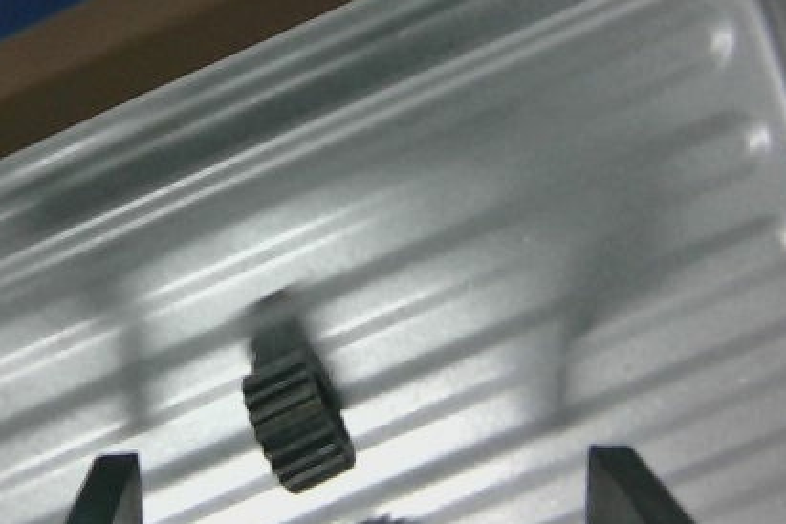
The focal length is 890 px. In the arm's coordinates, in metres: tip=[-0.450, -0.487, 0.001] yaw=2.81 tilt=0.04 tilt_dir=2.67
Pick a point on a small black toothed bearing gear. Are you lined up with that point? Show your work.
Small black toothed bearing gear: at (293, 402)
Going straight down, the gripper lands at: (357, 472)
Gap right in the picture ≈ -0.011 m
Gap up in the picture ≈ 0.020 m
Picture right, in the arm's axes = (cos(yaw), sin(yaw)) = (cos(2.81), sin(2.81)) = (-0.946, 0.326)
Picture up, in the arm's axes = (-sin(yaw), cos(yaw)) = (-0.326, -0.946)
Move = gap right × picture right + gap up × picture up = -0.011 × (-0.946, 0.326) + 0.020 × (-0.326, -0.946) = (0.004, -0.023) m
New position = tip + move = (-0.450, -0.487) + (0.004, -0.023) = (-0.446, -0.510) m
Distance to move = √(0.004² + (-0.023)²) = 0.023 m
Lined up (within 0.02 m)? 0.023 ≥ 0.02, so no
